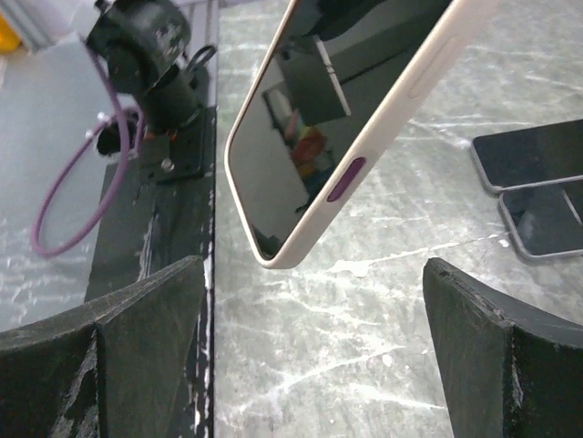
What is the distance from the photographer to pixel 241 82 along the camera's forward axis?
1.716ft

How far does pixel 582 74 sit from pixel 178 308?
1.632 feet

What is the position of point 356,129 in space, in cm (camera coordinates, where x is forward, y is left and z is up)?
(11.2, -1.9, 2.6)

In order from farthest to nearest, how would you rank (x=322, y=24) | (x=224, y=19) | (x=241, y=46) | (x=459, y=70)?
(x=224, y=19)
(x=241, y=46)
(x=459, y=70)
(x=322, y=24)

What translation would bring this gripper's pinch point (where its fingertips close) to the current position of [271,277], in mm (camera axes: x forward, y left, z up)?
(202, 25, -34)

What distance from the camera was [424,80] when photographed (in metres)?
0.100

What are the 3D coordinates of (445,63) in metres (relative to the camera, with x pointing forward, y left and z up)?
(0.097, -0.039, 0.040)

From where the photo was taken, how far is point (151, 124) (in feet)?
1.525

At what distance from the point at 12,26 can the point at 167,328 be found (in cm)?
72.4

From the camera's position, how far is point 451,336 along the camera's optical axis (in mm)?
111

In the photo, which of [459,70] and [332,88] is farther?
[459,70]

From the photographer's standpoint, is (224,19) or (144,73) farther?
(224,19)

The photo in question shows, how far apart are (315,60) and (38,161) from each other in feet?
1.601

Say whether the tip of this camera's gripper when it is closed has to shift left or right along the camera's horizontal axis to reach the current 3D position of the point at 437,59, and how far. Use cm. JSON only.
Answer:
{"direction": "right", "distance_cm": 2.8}

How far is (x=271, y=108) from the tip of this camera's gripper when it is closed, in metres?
0.063

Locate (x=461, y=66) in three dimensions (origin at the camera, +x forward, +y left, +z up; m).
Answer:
(0.458, -0.205, 0.184)

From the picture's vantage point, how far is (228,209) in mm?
406

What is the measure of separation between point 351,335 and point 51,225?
33.6 centimetres

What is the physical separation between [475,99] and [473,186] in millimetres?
124

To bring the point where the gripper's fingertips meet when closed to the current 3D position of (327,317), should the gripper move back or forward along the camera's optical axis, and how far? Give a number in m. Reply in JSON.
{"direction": "forward", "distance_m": 0.170}

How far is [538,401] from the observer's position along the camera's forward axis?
0.064 meters

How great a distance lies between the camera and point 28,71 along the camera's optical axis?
2.098 ft

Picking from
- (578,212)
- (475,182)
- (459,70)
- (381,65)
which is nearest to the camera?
(381,65)

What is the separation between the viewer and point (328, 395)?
0.939ft

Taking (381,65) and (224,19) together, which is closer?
(381,65)

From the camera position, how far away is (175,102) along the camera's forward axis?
0.448 meters

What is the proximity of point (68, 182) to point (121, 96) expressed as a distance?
13.9 centimetres
